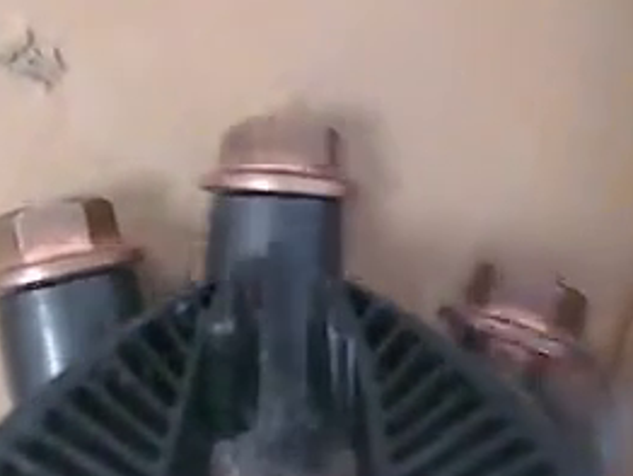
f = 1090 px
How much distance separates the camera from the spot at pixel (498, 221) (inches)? ~6.7in.
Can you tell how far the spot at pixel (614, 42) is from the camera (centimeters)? ~17.5cm.
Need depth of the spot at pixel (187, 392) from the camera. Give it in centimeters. ~10.9cm.
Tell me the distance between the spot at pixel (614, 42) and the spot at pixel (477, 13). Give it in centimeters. ~2.3cm.
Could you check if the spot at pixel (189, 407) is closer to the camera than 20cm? Yep.
